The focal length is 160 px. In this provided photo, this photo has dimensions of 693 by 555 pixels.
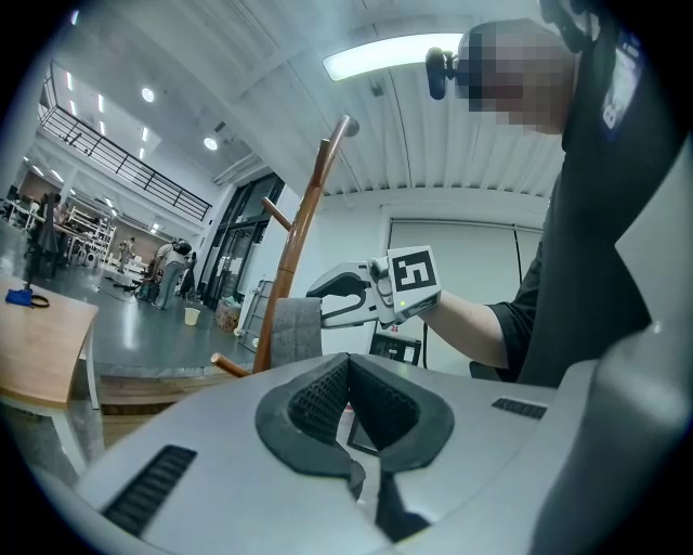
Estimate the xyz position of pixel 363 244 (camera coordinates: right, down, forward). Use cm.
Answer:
(21.2, -41.4, 213.6)

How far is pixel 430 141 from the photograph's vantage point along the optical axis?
1.245 m

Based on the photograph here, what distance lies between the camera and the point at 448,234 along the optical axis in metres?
1.912

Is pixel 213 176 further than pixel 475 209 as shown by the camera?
Yes

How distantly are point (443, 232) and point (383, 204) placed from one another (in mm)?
883

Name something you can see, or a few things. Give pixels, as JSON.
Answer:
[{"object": "ceiling strip lamp", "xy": [396, 53]}]

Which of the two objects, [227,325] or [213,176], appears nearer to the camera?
[227,325]

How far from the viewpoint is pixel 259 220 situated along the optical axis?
3458 millimetres

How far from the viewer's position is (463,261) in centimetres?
175.8

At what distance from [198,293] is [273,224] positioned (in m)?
3.322

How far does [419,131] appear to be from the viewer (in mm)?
1185

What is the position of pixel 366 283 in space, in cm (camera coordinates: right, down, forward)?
(3.0, 1.2, 25.1)

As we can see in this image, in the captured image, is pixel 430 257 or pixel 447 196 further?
pixel 447 196

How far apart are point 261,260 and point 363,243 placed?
6.085 ft

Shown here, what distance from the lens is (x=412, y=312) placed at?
0.706 feet

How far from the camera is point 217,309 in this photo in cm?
268.3

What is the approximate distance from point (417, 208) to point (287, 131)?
71.01 inches

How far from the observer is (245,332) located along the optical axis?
2.234 m
